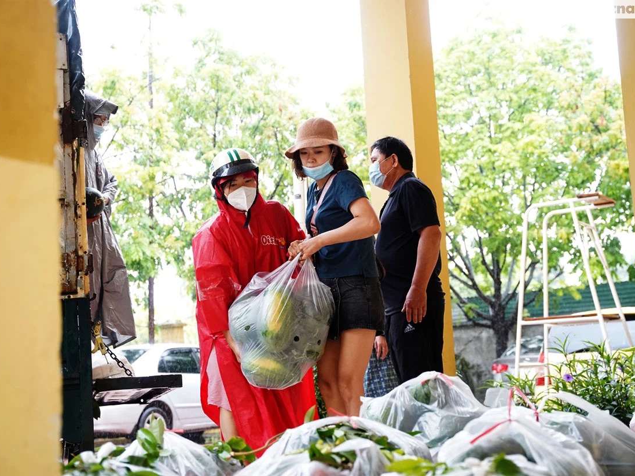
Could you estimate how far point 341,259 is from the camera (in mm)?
3499

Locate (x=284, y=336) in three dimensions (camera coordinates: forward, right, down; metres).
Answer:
(3.12, -0.14, 0.43)

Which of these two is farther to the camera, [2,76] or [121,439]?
[121,439]

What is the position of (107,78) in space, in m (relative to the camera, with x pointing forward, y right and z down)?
(13.80, -4.07, -3.11)

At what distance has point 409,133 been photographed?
5.50m

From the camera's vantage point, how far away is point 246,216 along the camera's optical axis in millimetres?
3592

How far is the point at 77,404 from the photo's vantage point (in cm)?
340

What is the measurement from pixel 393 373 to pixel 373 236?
1.00 meters

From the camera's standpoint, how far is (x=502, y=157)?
1397cm

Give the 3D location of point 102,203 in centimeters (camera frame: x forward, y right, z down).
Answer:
(431, -130, -21)

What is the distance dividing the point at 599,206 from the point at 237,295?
4.69 meters

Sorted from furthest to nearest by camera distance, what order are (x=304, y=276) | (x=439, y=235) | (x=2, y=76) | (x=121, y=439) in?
(x=121, y=439), (x=439, y=235), (x=304, y=276), (x=2, y=76)

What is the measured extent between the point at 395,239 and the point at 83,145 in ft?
5.91

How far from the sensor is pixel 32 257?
1.53m

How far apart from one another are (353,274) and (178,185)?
37.3ft

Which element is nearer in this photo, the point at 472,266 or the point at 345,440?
the point at 345,440

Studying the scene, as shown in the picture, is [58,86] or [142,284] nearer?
[58,86]

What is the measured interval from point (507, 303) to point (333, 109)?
5785 millimetres

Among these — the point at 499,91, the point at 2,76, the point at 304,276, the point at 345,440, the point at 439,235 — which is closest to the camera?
the point at 2,76

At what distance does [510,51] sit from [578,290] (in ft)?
19.0

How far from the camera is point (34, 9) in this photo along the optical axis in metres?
1.57

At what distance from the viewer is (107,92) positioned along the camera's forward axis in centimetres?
1385

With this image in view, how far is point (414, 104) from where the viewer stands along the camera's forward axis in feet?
18.2
